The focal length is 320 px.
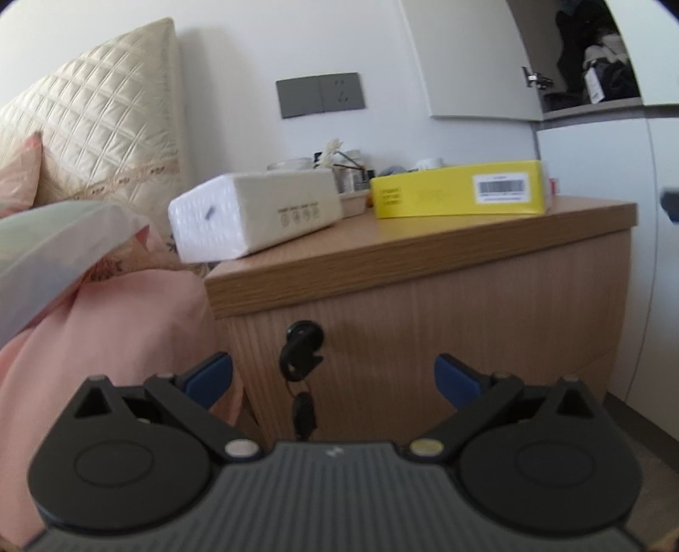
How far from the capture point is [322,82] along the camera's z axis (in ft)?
1.809

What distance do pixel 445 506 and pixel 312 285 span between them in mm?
143

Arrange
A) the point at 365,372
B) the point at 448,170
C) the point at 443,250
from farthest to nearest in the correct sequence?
the point at 448,170
the point at 365,372
the point at 443,250

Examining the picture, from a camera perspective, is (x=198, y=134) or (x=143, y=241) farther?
(x=198, y=134)

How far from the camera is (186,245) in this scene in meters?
0.235

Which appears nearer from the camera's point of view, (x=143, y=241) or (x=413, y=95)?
(x=143, y=241)

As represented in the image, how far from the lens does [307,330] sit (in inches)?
6.97

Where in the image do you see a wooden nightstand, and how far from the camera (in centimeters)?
[425,246], 18.1 centimeters

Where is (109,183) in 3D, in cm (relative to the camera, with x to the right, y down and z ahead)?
(-37.0, -16.0, 39.4)

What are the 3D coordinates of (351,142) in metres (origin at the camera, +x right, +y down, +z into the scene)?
(0.029, -0.284, 0.597)

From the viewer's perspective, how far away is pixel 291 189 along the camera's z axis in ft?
0.795

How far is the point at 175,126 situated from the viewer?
440 mm

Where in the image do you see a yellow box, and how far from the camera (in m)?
(458, 191), 0.235 m

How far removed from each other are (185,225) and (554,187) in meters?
0.432

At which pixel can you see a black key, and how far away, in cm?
(302, 348), 17.1 cm

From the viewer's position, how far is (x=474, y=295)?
20.4 cm

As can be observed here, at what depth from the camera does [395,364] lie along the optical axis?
0.683 feet

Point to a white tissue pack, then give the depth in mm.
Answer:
[255, 212], 208 mm

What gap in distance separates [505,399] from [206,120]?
656 mm

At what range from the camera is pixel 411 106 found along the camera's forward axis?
59.5 centimetres

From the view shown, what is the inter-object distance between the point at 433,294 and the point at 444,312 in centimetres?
1.6
